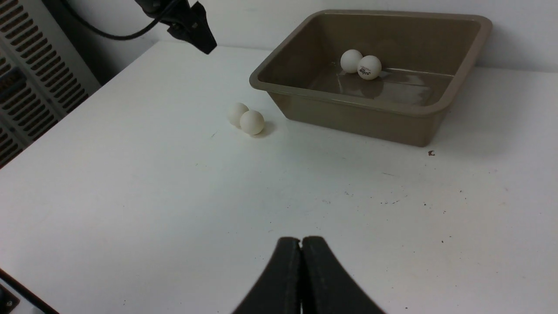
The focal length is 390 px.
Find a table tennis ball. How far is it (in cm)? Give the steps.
Location: (351, 57)
Endpoints: (346, 71), (354, 49)
Size in the image = sqrt((354 - 346)^2 + (71 - 49)^2) = 23 px
Actual size: about 4.0 cm
Distance from the camera = focal length * actual size / size in the image = 390 * 4.0 / 23 = 67.8 cm
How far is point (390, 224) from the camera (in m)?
0.476
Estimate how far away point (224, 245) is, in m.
0.520
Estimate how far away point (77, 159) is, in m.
0.750
